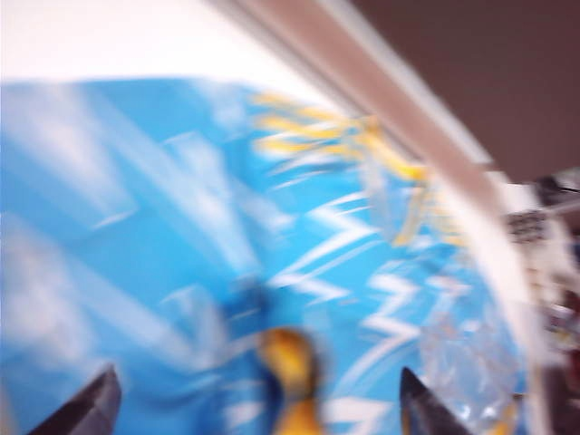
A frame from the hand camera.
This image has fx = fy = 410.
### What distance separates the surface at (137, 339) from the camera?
It's about 200 mm away.

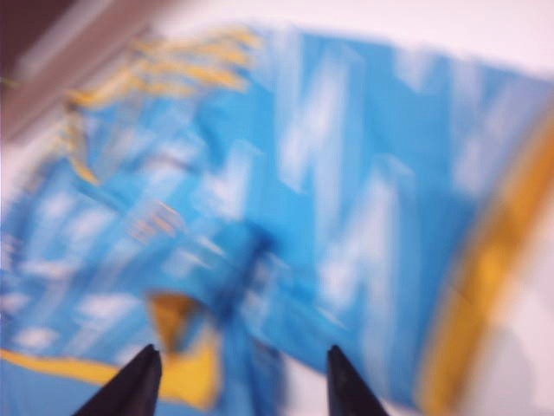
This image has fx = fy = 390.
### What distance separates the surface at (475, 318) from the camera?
It's about 181 mm away.

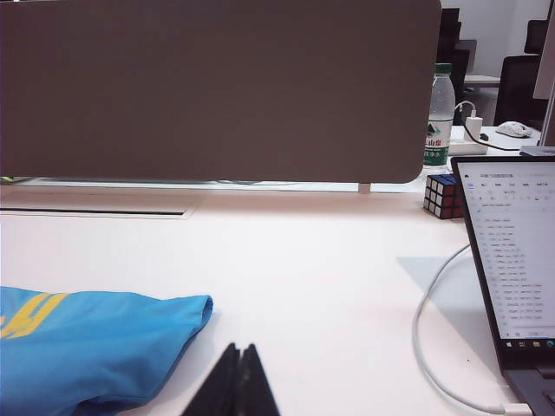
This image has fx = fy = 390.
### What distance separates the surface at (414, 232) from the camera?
It's about 623 mm away.

